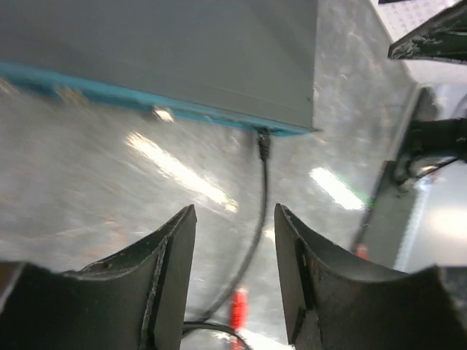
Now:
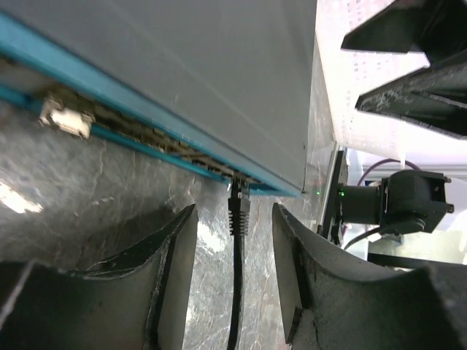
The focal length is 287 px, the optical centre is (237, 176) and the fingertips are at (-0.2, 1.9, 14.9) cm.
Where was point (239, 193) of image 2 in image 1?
[261, 134]
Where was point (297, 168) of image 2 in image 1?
[301, 116]
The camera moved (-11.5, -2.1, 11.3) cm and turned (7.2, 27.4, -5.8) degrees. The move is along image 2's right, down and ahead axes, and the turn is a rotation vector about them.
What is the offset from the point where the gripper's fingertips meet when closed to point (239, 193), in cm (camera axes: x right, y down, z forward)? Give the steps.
Match in image 1: (261, 134)
Lens distortion: small
Without the rotation = (261, 134) rotated by (-7.2, -27.4, 5.8) degrees = (121, 165)
Disparity in x = 121 - 239 = -118 px
Pixels from centre = 121 - 237 = -116 px
Depth = (focal length × move right - pixels from centre × move ahead) / disparity = (287 × (-11.5) - (-116) × 11.3) / (-118) = (-3300.5 - (-1310.8)) / (-118) = -1989.7 / (-118) = 16.9 cm
Right of the camera = (x - centre x) × depth / focal length = (239 - 237) × 16.9 / 287 = 0.1 cm
Down from the camera = (y - centre y) × depth / focal length = (193 - 176) × 16.9 / 287 = 1.0 cm
Offset = (right, down, depth) - fingertips = (0.1, 1.0, 16.9) - (-0.2, 1.9, 14.9) = (0.3, -0.9, 2.0) cm
Between the fingers? no
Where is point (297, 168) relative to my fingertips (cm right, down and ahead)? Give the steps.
Match in image 1: (301, 116)
Lens distortion: small
Without the rotation = (301, 116) rotated by (-7.2, -27.4, 5.8) degrees = (165, 153)
Disparity in x = 165 - 297 = -132 px
Pixels from centre = 165 - 237 = -72 px
Depth = (focal length × move right - pixels from centre × move ahead) / disparity = (287 × (-11.5) - (-72) × 11.3) / (-132) = (-3300.5 - (-813.6)) / (-132) = -2486.9 / (-132) = 18.8 cm
Right of the camera = (x - centre x) × depth / focal length = (297 - 237) × 18.8 / 287 = 3.9 cm
Down from the camera = (y - centre y) × depth / focal length = (168 - 176) × 18.8 / 287 = -0.5 cm
Offset = (right, down, depth) - fingertips = (3.9, -0.5, 18.8) - (-0.2, 1.9, 14.9) = (4.1, -2.4, 3.9) cm
Between the fingers? no
